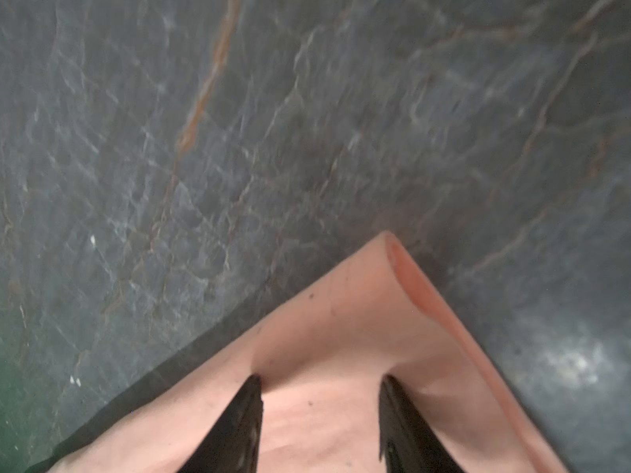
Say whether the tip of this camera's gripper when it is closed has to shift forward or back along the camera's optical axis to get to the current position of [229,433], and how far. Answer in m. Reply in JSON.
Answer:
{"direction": "back", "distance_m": 0.028}

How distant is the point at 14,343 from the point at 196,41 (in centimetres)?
26.3

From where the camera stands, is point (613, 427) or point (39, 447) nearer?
point (613, 427)

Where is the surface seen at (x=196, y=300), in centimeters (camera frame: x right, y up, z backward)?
(-5.4, -2.8, -12.4)

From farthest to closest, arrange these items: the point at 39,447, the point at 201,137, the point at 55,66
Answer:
1. the point at 39,447
2. the point at 55,66
3. the point at 201,137

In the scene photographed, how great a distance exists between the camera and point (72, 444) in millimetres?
208

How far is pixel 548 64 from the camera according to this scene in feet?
0.202

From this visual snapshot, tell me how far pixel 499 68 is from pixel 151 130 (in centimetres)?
12.4

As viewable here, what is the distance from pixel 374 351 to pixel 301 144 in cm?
7.1

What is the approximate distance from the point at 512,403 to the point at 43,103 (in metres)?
0.232

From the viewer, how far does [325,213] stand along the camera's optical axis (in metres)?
0.091

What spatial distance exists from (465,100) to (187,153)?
0.100 meters

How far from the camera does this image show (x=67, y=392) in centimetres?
19.3

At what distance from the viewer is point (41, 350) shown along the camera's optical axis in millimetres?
194

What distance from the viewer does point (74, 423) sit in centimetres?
19.9

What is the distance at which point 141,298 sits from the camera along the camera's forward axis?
13.9cm

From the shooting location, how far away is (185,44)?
0.098 meters

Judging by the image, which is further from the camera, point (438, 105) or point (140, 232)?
point (140, 232)

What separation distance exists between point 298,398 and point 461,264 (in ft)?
0.252

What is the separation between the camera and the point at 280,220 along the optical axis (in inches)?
3.88

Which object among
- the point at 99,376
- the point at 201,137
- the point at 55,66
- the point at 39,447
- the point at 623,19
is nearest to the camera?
the point at 623,19

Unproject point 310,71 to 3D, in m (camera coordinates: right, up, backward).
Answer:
(-0.001, 0.049, -0.083)

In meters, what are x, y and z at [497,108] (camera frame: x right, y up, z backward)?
(0.047, 0.031, -0.067)

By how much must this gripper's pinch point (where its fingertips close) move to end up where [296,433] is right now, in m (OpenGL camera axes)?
(-0.009, -0.027, -0.017)

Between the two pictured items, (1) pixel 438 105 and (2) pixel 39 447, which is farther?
(2) pixel 39 447

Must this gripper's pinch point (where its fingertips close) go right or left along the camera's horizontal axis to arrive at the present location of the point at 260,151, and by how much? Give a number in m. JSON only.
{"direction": "left", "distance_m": 0.021}

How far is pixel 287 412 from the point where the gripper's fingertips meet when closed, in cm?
2.5
